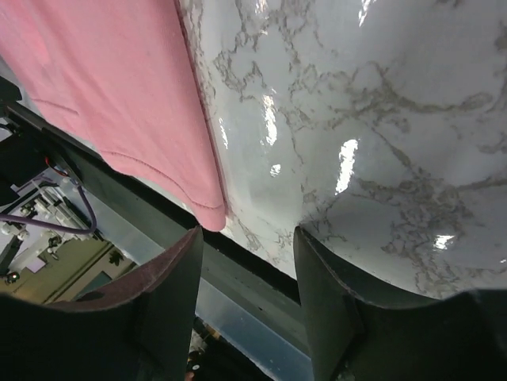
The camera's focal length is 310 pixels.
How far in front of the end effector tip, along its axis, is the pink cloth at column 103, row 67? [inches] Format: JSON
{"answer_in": 2}
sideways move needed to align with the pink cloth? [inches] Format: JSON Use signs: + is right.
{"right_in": -3}
